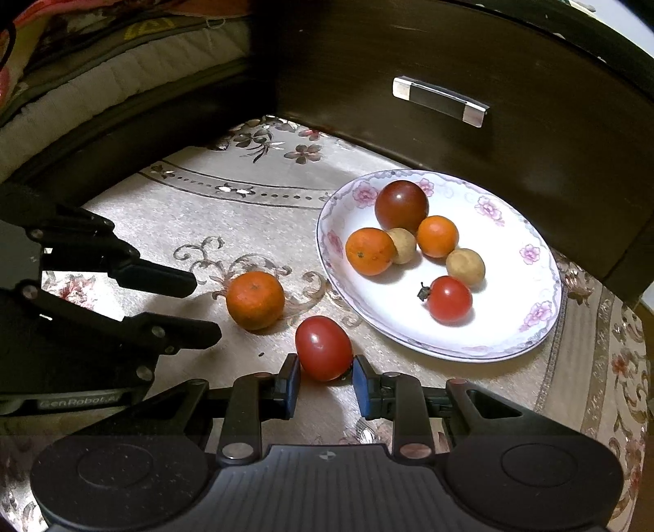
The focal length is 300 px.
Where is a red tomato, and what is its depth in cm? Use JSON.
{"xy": [324, 348], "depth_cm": 13.4}
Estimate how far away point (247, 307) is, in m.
0.162
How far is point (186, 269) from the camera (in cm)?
20.4
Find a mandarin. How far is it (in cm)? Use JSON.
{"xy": [254, 300], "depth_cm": 16.4}
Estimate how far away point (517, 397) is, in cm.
15.4
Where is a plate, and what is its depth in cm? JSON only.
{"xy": [527, 323], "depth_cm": 16.2}
